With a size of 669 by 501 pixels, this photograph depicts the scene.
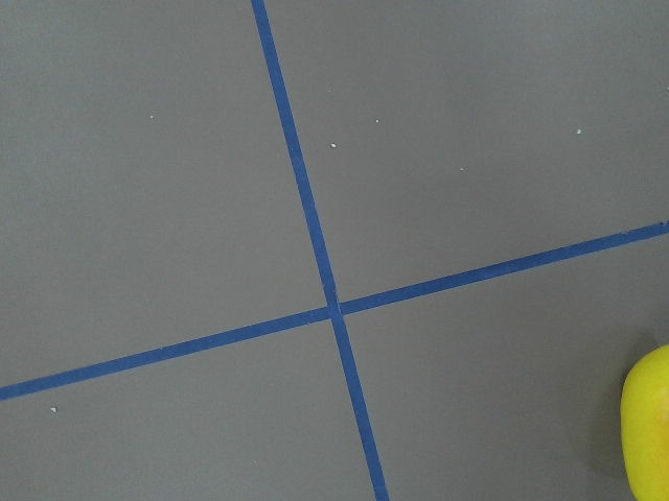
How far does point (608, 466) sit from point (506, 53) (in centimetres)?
33.3

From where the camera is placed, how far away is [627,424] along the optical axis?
0.350m

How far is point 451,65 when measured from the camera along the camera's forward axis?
1.264 ft

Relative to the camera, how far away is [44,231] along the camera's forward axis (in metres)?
0.383

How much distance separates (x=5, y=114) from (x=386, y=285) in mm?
333

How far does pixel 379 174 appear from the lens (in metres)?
0.383

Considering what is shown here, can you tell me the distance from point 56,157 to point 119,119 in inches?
2.29

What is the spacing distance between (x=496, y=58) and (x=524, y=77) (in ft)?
0.088

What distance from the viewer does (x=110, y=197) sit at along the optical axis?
15.12 inches

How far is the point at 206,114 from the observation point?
38.5 cm

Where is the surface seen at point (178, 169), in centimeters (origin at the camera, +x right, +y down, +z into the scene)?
(-12.4, -6.6, 38.4)

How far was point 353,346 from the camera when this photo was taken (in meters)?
0.379

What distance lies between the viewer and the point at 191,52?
38.7cm

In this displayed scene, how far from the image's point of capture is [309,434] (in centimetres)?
37.7

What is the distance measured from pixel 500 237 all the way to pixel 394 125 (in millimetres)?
121

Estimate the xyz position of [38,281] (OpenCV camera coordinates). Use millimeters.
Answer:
(-234, 22, 382)

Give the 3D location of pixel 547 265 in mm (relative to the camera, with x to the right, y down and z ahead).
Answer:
(166, 10, 380)

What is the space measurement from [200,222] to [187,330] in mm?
85
